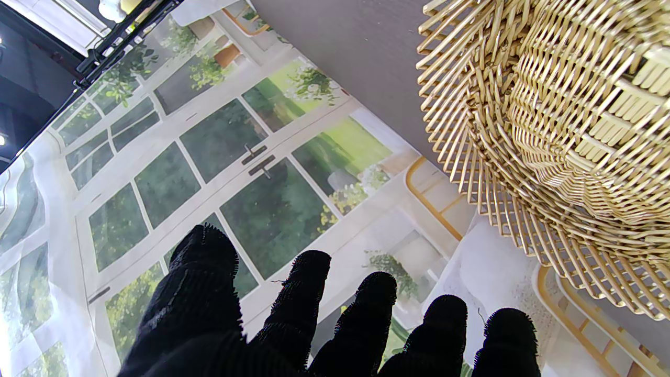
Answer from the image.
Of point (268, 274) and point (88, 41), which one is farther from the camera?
Depth comparison of point (88, 41) and point (268, 274): the farther is point (88, 41).

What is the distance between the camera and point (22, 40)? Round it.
The depth of point (22, 40) is 281 cm.

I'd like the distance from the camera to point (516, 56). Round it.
Along the camera's viewing axis, point (516, 56) is 22 cm out.

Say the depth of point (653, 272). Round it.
The camera is separated from point (653, 272) by 20 cm.

